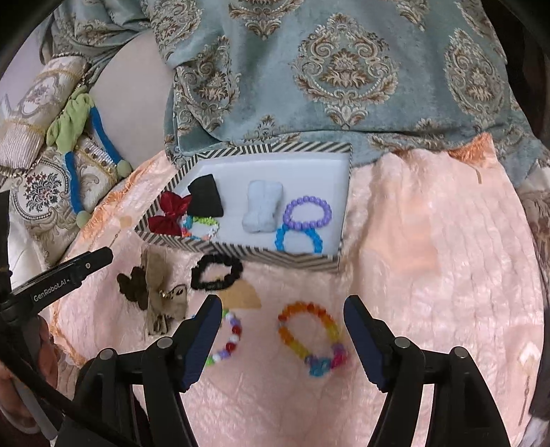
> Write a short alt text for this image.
Colourful bracelets and fabric pieces in and beside a white tray on a pink bedspread.
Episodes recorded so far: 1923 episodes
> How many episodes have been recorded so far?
1923 episodes
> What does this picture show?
A robot gripper is held over a light pink cloth where bracelets and small fabric items lie in and around a shallow white box, with patterned fabric behind.
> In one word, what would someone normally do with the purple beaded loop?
Wear
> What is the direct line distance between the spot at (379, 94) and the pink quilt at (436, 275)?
34.0 centimeters
